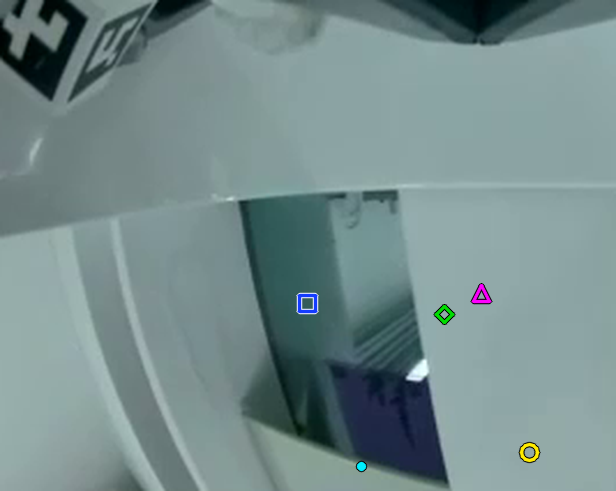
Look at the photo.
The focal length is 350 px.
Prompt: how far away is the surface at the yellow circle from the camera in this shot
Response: 12.7 inches

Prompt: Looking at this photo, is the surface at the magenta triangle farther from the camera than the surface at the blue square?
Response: no

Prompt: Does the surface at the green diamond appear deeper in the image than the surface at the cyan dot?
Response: no

